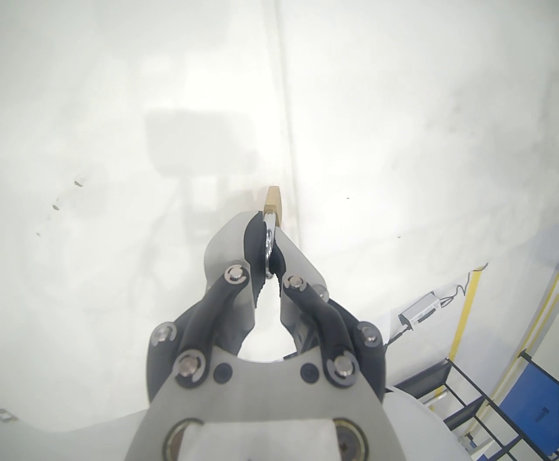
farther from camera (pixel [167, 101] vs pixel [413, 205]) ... pixel [413, 205]
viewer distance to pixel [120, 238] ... 145 millimetres
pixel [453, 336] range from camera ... 1657 millimetres
